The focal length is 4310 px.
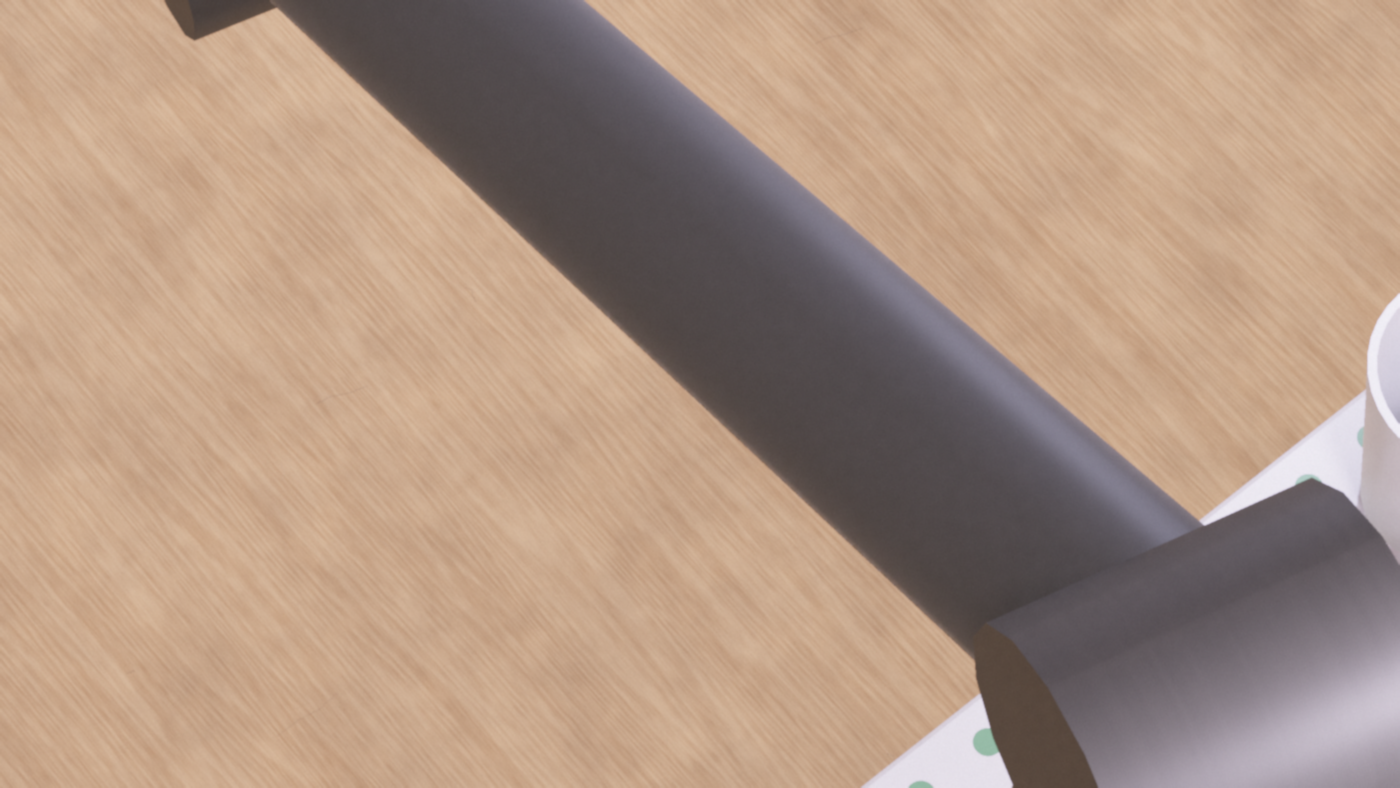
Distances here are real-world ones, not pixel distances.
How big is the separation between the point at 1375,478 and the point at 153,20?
4.336 feet

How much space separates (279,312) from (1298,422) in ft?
1.955

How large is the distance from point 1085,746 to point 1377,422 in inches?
21.30

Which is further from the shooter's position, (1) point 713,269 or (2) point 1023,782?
(1) point 713,269

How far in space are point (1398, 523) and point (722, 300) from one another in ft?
1.630

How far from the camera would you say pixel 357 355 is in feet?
8.237

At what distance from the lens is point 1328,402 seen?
250.1cm

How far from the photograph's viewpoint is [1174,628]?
889mm

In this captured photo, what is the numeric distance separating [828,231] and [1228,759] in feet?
0.631

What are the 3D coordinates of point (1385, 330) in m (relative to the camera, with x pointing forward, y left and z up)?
(1.402, -0.223, 0.021)

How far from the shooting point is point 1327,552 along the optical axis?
898 mm

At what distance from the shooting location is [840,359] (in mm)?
982

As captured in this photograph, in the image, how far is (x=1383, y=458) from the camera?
1.412 meters

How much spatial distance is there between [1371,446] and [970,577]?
50.9cm

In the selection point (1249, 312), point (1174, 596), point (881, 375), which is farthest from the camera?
point (1249, 312)

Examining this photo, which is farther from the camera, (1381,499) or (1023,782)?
(1381,499)

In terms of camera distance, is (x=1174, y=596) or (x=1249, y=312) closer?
(x=1174, y=596)

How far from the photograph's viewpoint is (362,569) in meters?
2.452

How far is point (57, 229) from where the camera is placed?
8.352ft

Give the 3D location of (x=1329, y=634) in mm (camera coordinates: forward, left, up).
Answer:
(889, -130, -50)

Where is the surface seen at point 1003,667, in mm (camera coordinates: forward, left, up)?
(912, -64, -58)

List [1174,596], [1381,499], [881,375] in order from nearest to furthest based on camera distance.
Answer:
[1174,596] → [881,375] → [1381,499]

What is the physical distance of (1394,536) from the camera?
145.9 cm
